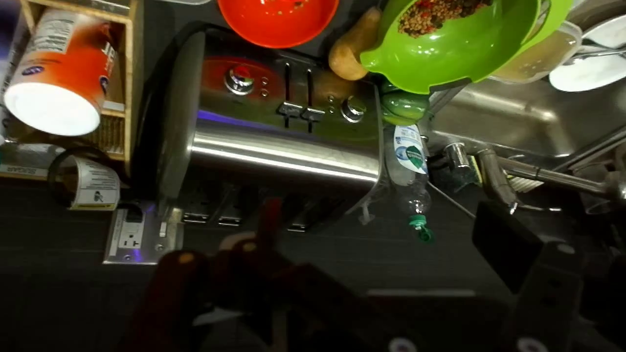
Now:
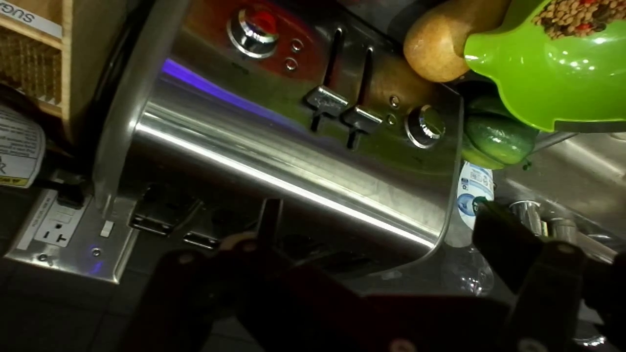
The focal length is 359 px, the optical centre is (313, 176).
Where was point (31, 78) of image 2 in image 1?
[105, 139]
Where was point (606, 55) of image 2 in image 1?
[442, 43]
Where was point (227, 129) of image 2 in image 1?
[238, 138]
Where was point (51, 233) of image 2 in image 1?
[128, 241]
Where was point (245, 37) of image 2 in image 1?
[236, 84]
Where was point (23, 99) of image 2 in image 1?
[101, 153]
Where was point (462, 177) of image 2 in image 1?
[396, 136]
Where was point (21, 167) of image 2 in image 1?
[110, 196]
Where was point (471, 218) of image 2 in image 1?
[407, 161]
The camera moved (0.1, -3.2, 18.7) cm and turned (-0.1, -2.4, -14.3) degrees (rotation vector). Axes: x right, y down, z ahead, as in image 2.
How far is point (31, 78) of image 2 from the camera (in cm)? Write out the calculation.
Match in image 1: (105, 139)
Lens distortion: small
Corrected for the turn = (105, 139) rotated by (0.1, 2.4, 14.3) degrees = (140, 92)
Disparity in x = 140 − 31 = 109 px
Pixels from centre = 140 − 313 = -173 px
Depth = (focal length × move right − pixels from centre × move ahead) ÷ disparity = (359 × 0.1 − (-173) × 18.7) ÷ 109 = (35.9 − (-3235.1)) ÷ 109 = 3271 ÷ 109 = 30.0 cm
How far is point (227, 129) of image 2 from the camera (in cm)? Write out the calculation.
Match in image 1: (238, 138)
Lens distortion: small
Corrected for the turn = (238, 138) rotated by (0.1, 2.4, 14.3) degrees = (265, 122)
Disparity in x = 265 − 227 = 38 px
Pixels from centre = 265 − 313 = -48 px
Depth = (focal length × move right − pixels from centre × move ahead) ÷ disparity = (359 × 0.1 − (-48) × 18.7) ÷ 38 = (35.9 − (-897.6)) ÷ 38 = 933.5 ÷ 38 = 24.6 cm
